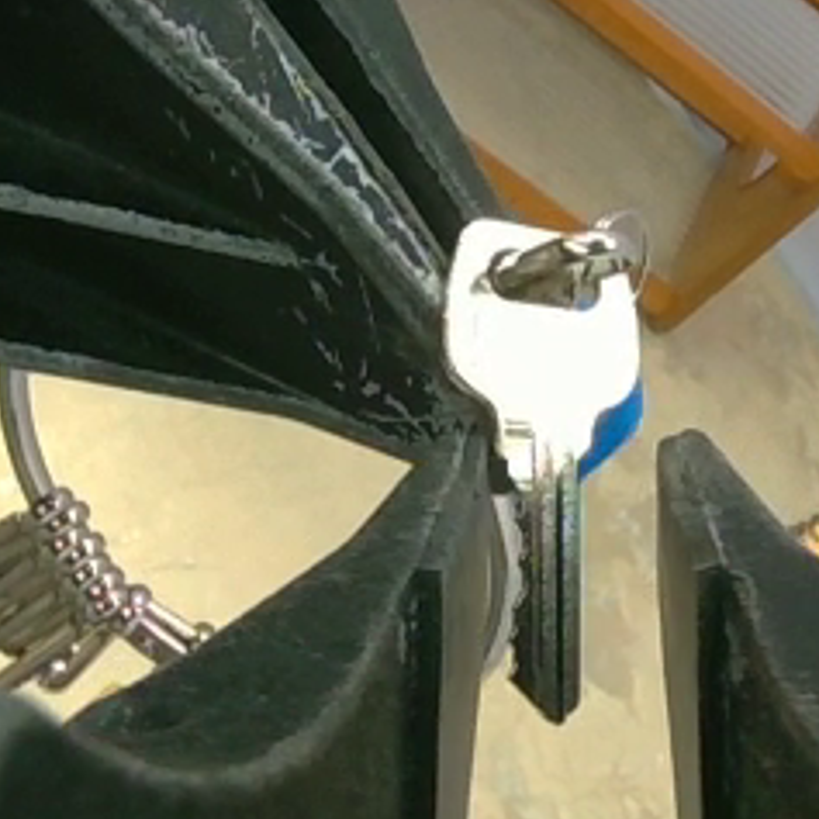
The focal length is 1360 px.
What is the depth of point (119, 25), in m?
0.124
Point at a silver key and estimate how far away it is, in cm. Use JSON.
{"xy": [547, 364], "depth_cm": 15.1}
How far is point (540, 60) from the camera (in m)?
0.824
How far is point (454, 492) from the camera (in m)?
0.122
